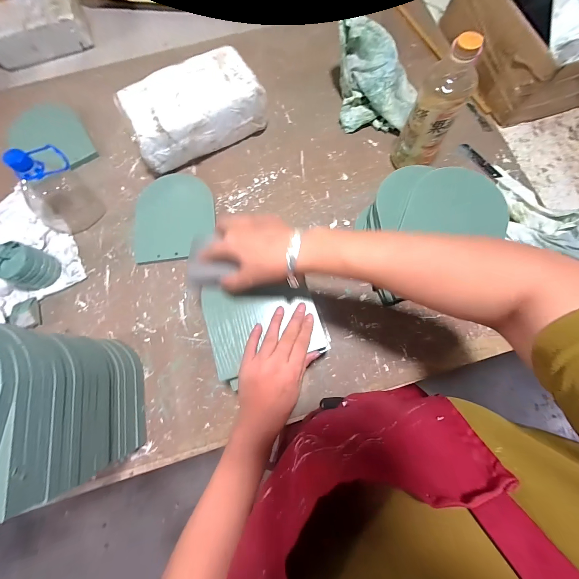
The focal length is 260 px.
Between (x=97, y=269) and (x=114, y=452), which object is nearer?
(x=114, y=452)

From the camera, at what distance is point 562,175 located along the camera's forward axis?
0.54m

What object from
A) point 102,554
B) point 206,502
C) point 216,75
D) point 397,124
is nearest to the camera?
point 206,502

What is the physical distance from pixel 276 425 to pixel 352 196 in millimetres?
422

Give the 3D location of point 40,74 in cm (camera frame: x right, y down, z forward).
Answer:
(-62.1, -53.7, 65.2)

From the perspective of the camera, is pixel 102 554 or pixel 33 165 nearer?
pixel 33 165

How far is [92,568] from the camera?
3.841 ft

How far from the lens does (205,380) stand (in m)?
0.43

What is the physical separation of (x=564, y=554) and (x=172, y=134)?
610 mm

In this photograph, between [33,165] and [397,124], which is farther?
[397,124]

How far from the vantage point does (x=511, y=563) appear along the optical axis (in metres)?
0.13

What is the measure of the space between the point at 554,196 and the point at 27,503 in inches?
35.89

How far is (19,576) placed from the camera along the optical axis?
1.23m

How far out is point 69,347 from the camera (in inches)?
12.26

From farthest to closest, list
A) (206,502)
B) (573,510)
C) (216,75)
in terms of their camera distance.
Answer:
1. (216,75)
2. (206,502)
3. (573,510)

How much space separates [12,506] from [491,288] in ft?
1.41

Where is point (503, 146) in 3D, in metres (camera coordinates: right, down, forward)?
(0.448, -0.299, 0.547)

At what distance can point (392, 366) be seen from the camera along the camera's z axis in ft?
1.43

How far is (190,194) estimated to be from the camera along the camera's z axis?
506 mm

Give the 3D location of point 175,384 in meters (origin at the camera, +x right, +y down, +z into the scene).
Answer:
(-0.188, 0.157, 0.431)

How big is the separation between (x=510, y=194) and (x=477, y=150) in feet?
0.41

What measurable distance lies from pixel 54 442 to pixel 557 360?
0.43m

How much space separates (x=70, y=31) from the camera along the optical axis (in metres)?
0.58
